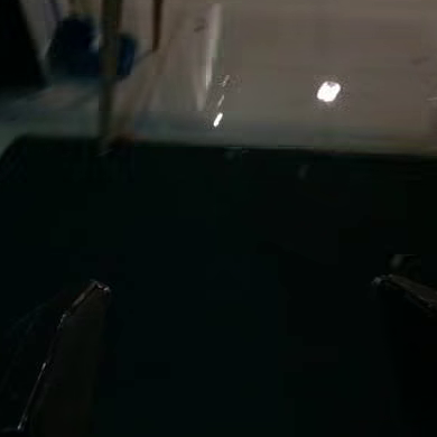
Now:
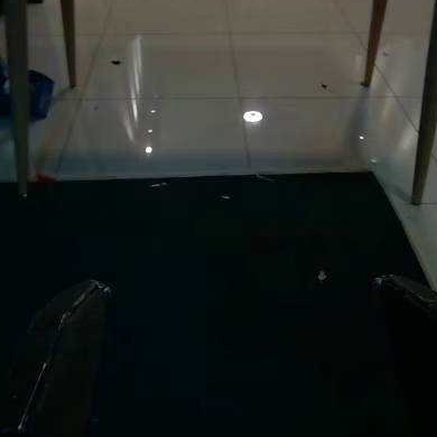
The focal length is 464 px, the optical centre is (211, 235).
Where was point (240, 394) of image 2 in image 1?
[299, 369]
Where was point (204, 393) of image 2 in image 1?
[263, 363]
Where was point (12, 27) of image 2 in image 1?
out of view
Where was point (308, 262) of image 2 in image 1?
[382, 245]
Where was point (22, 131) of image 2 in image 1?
[107, 92]
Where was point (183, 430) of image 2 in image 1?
[239, 395]
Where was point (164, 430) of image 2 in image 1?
[221, 393]
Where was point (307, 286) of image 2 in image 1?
[379, 269]
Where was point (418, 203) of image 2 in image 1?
out of view
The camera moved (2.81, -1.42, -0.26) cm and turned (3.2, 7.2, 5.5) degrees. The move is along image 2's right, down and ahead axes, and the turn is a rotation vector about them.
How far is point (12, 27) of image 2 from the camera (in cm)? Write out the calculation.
Match in image 1: out of view, so can't triangulate
Depth by eye ~ 100.7 cm
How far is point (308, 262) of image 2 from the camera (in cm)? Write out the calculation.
Match in image 1: (382, 245)
Lens distortion: small
Corrected for the turn = (382, 245) rotated by (-3.2, -7.2, -5.5) degrees = (320, 257)
Disparity in x = 320 - 308 = 12 px
Pixels from centre = 320 - 211 = 109 px
Depth = (focal length * move right - pixels from centre * move ahead) / disparity = (464 * 2.81 - 109 * (-0.26)) / 12 = (1303.84 - (-28.34)) / 12 = 1332.18 / 12 = 111.0 cm
